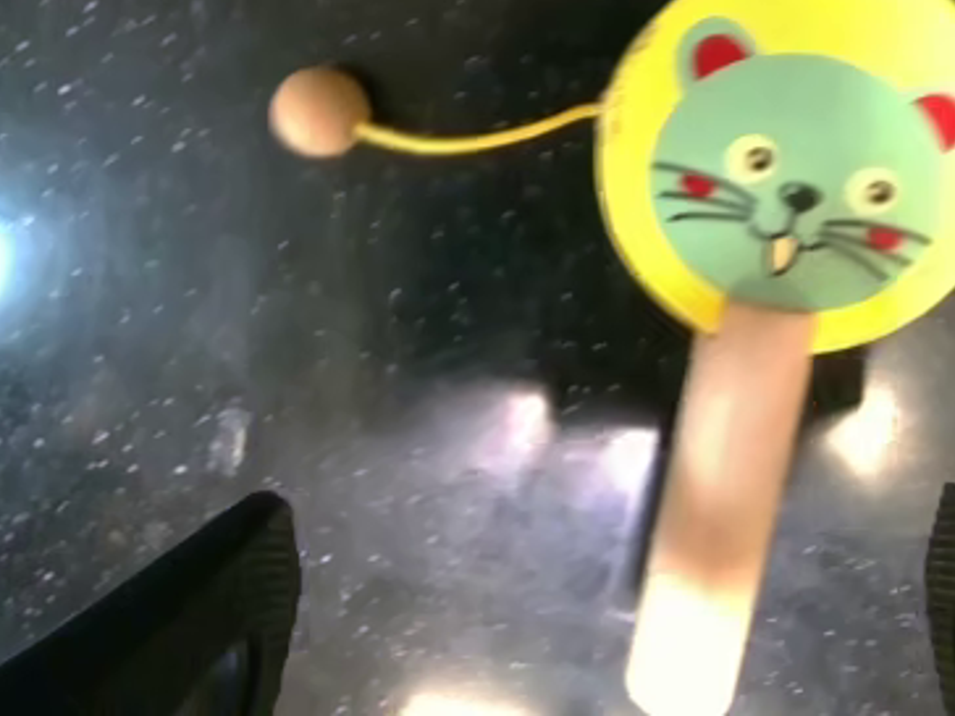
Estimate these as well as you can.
<question>Lining up with the rattle drum at x=804, y=166 — what's the left/right and up/down move for the gripper? Roughly is fine. Don't use digits.</question>
<answer>right by three centimetres / up by three centimetres</answer>
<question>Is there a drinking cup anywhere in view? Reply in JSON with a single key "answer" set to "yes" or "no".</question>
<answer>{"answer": "no"}</answer>
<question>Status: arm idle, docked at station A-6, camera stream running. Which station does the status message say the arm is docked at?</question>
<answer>The arm is docked at station A-6.</answer>
<question>How far do I shift left or right to line up with the wooden handle at x=733, y=536? Roughly is fine. Don't use digits.</question>
<answer>right by two centimetres</answer>
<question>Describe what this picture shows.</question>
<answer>A toy with a round yellow head, a green animal face and a flat wooden stick lies on a dark, shiny, speckled surface. A wooden ball hangs off the toy on a yellow cord. Black ridged gripper fingers show at the lower left and right edges, and bright lights reflect off the surface.</answer>
<question>Find the gripper-frame vertical offset from the pointing axis to the wooden handle at x=733, y=536. Roughly is fine. Don't use digits.</question>
<answer>down by one centimetre</answer>
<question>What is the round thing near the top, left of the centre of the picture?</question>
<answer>It is a small wooden ball attached to a cord.</answer>
